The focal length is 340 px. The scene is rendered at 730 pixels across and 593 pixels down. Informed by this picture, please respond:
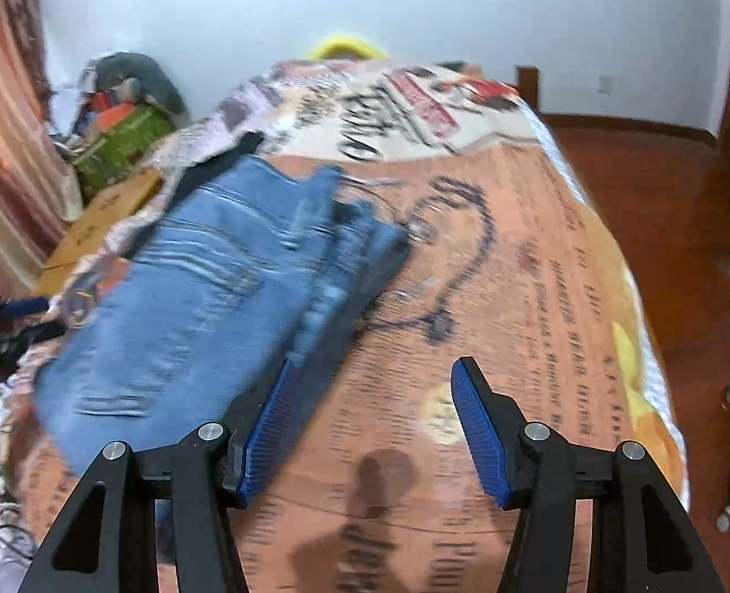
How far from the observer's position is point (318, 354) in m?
0.208

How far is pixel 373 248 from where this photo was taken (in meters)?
0.269

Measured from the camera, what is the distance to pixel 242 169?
11.26 inches

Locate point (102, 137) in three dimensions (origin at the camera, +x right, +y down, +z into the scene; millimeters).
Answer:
(-1228, -718, 1116)

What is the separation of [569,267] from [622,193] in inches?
46.12

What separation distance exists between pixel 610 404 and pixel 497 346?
96 millimetres

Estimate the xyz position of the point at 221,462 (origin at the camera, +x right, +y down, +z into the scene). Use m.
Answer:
(-0.034, 0.039, 0.069)

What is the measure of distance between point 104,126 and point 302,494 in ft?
5.670

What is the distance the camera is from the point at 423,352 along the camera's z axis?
0.775 ft

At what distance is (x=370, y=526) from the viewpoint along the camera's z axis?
5.88 inches

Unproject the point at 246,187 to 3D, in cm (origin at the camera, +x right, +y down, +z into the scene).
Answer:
(-10.2, -9.3, 27.2)

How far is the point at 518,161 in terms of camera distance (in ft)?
1.128

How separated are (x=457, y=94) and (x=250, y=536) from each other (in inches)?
23.34

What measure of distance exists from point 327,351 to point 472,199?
21.7cm

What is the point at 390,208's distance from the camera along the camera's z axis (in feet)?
1.156

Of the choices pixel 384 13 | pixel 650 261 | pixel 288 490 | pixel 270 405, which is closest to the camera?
pixel 270 405

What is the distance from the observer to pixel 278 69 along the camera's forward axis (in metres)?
0.690

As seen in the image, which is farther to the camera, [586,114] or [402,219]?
[586,114]

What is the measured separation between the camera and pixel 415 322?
25.6cm

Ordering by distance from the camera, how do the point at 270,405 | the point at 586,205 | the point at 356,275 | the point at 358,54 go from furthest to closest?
the point at 358,54 → the point at 586,205 → the point at 356,275 → the point at 270,405

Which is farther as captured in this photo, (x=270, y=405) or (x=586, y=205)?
(x=586, y=205)

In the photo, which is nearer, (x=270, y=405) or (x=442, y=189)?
(x=270, y=405)

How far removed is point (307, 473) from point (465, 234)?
0.776 feet
